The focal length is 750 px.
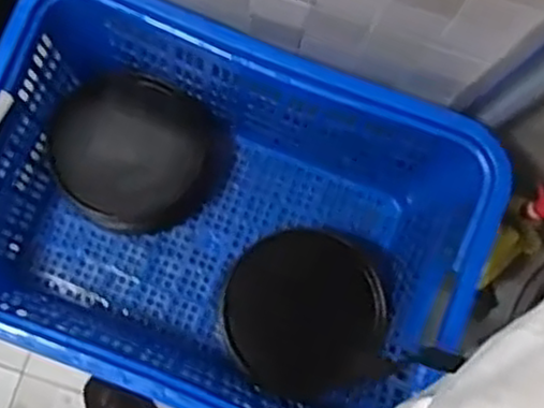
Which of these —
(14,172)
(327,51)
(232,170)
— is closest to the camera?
(327,51)

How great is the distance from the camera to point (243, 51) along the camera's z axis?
0.958 metres

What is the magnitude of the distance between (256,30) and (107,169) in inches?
12.96

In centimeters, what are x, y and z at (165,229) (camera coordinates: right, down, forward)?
(-17.5, 4.2, 123.3)

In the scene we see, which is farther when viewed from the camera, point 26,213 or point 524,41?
point 26,213

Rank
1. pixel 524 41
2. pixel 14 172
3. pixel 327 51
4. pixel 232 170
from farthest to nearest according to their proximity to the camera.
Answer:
pixel 232 170 → pixel 14 172 → pixel 327 51 → pixel 524 41

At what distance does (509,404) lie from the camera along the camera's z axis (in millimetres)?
393

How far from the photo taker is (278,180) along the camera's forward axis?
1236 millimetres

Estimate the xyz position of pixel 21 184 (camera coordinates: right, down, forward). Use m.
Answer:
(-0.387, -0.030, 1.140)

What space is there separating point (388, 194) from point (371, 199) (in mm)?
28

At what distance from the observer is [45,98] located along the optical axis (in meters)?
1.055

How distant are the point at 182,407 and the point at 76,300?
0.401 metres

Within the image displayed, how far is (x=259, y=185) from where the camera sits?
1.232m

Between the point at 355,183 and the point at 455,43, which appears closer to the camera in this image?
the point at 455,43

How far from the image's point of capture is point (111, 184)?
1143mm

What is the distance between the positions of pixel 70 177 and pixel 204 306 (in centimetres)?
30.5

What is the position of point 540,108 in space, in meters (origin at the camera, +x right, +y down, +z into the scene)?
(0.334, -0.119, 0.958)

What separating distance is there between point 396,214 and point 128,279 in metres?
0.452

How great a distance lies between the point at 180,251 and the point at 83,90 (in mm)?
307

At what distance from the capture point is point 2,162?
1023mm

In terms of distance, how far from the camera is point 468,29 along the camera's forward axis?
83.9cm

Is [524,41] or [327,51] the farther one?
[327,51]

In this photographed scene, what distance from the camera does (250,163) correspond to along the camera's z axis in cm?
122.3
